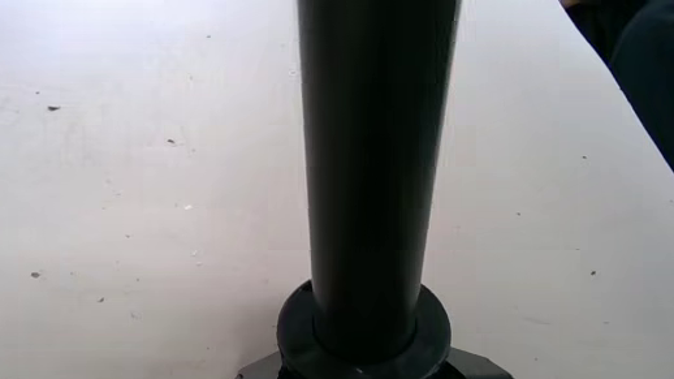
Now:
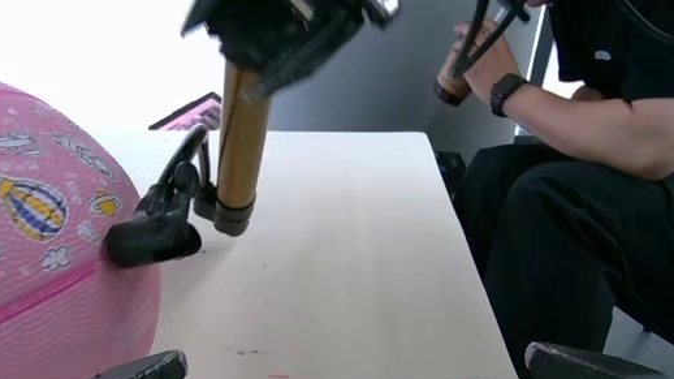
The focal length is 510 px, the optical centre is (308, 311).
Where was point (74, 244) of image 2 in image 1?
out of view
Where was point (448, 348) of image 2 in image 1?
[634, 361]
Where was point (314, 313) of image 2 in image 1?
[275, 239]
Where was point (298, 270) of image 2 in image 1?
[255, 131]
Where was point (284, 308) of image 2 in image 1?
[205, 222]
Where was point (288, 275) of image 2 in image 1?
[229, 142]
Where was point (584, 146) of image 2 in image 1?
out of view
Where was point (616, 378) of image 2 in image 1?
on the gripper
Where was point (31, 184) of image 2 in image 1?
out of view
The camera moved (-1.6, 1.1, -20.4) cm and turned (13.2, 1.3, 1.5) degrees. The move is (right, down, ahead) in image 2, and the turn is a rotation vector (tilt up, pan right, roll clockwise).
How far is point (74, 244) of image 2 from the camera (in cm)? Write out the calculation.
Same point in image 1: out of view, so can't triangulate
Depth by eye ≈ 18.3 cm
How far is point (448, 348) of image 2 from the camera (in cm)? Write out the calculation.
Same point in image 1: (634, 361)
Lens distortion: small
Without the rotation = (634, 361) rotated by (-13.2, -1.3, -1.5) degrees = (636, 474)
Disparity in x = 636 - 448 = 188 px
Pixels from centre = 636 - 308 = 328 px
Depth = (focal length * move right - pixels from centre * move ahead) / disparity = (510 * (-1.6) - 328 * (-20.4)) / 188 = (-816 - (-6691.2)) / 188 = 5875.2 / 188 = 31.3 cm
